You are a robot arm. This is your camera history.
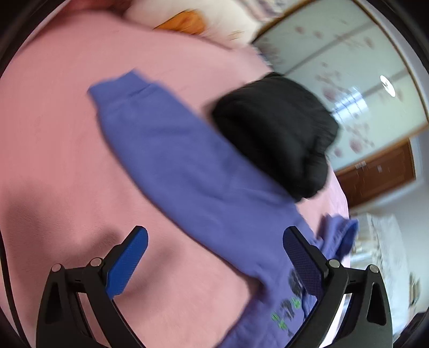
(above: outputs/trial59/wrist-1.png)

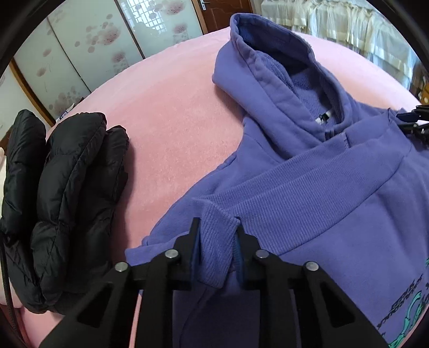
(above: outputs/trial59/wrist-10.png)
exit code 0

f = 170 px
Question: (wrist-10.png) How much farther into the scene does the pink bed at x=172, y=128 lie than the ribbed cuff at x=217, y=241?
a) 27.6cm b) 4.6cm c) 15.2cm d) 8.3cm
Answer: c)

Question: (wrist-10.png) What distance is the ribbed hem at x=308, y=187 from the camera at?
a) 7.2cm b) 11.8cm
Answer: b)

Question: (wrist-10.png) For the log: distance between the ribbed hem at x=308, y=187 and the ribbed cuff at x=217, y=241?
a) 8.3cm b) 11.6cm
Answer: a)

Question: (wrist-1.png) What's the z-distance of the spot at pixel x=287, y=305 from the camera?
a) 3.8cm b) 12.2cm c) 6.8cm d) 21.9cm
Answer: d)

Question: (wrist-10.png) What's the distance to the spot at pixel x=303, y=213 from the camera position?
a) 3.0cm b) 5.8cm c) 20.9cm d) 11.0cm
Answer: d)

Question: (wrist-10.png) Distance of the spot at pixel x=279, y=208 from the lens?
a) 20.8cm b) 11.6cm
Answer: b)

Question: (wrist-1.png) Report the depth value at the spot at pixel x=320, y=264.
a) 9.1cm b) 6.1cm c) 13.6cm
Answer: b)

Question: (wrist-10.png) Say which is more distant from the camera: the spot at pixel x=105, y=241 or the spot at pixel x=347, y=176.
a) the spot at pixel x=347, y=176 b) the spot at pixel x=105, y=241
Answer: b)

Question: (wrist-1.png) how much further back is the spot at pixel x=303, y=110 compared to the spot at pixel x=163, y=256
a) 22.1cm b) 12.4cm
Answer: b)

